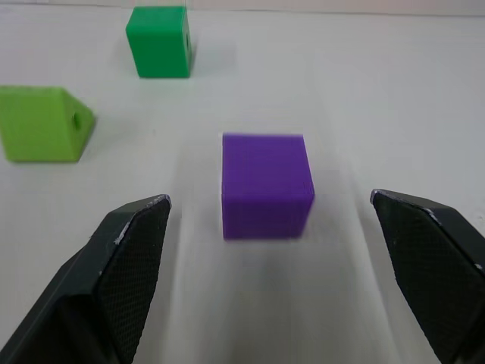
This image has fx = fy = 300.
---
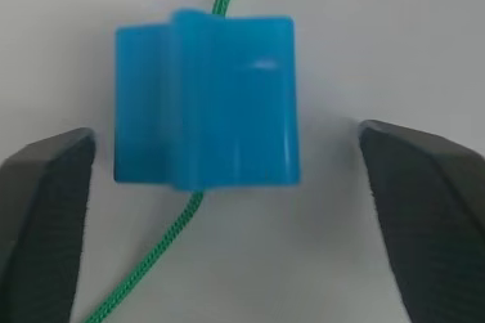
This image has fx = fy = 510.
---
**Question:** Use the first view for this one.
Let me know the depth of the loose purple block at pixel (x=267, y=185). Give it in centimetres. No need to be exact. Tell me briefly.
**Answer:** Approximately 9 cm.

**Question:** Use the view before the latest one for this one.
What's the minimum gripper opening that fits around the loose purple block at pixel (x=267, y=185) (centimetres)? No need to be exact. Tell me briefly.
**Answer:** About 3 cm.

